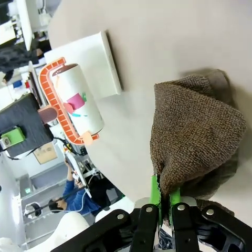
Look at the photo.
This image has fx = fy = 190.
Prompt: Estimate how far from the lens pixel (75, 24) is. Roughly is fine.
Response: 37 cm

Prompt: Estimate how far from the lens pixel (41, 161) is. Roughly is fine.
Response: 278 cm

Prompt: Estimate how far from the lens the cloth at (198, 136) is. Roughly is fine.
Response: 12 cm

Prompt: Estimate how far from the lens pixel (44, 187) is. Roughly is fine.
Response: 487 cm

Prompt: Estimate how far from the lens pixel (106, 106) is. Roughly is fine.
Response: 40 cm

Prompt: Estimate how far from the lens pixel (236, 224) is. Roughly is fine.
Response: 7 cm

